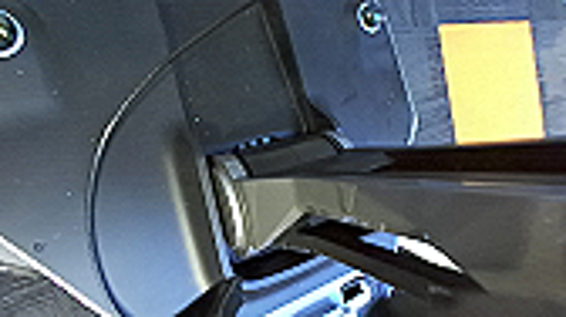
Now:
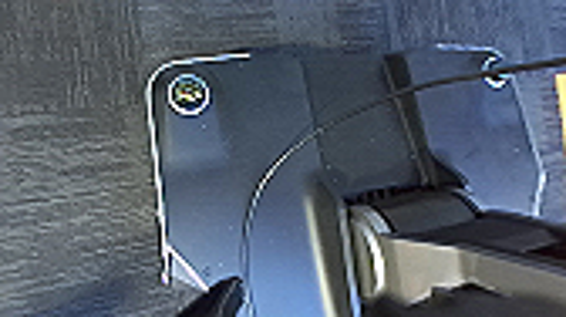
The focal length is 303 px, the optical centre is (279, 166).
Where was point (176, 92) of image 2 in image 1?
out of view
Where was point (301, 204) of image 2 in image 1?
[159, 161]
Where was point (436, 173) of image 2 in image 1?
[313, 120]
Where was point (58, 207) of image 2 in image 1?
out of view
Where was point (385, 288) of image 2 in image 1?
[245, 233]
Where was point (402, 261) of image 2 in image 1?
[253, 204]
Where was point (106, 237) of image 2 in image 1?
out of view
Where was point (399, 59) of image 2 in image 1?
[272, 1]
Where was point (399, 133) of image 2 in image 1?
[277, 81]
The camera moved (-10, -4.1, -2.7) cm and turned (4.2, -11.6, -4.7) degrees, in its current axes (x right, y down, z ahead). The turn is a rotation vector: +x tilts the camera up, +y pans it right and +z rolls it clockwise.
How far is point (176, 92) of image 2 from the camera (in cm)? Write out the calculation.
Match in image 1: out of view, so can't triangulate
Depth by eye ≈ 40.1 cm
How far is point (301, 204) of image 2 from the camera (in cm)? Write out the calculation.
Match in image 1: (159, 161)
Lens distortion: small
Without the rotation = (159, 161) rotated by (-4.2, 11.6, 4.7) degrees = (225, 176)
Shift in x = 225 − 301 = -76 px
Pixels from centre = 225 − 279 = -54 px
Depth = (focal length × move right − pixels from centre × move ahead) ÷ shift = (303 × (-10) − (-54) × (-2.7)) ÷ (-76) = (-3030 − 145.8) ÷ (-76) = -3175.8 ÷ (-76) = 41.8 cm
